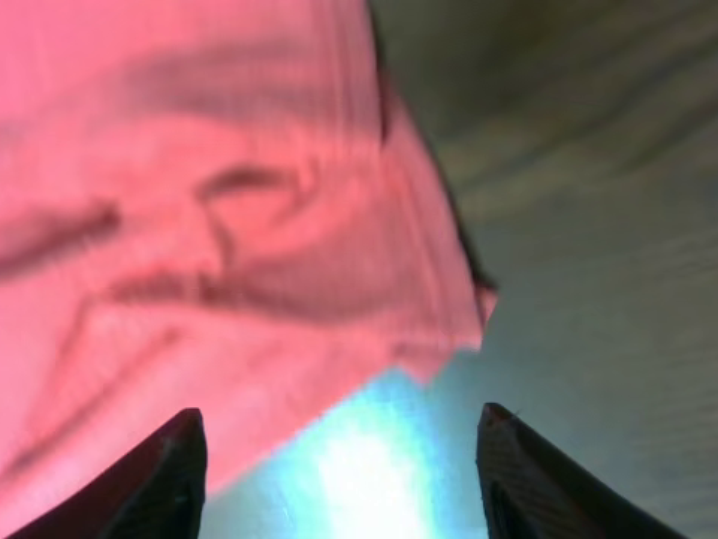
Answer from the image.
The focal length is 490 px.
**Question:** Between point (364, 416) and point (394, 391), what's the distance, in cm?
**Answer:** 2.0 cm.

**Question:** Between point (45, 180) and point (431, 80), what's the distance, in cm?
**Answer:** 20.5 cm.

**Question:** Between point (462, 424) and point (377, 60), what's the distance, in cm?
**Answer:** 16.5 cm.

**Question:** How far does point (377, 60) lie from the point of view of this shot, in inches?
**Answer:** 8.3 in.

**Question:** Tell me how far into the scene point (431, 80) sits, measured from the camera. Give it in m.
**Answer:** 0.207 m.

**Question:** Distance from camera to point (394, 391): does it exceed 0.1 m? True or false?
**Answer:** True.

